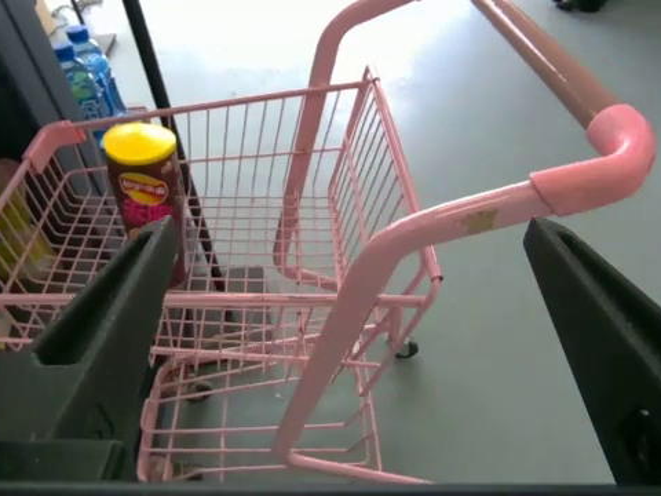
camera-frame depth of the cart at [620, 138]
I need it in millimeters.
246 mm.

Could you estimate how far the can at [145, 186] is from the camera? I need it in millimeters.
Around 399 mm.

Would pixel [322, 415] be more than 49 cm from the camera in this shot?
Yep.

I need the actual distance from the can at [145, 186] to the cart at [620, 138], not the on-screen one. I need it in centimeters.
Approximately 35.6 cm.

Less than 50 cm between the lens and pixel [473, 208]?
Yep.

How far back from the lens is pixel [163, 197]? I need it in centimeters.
The camera is 40.9 cm from pixel [163, 197].

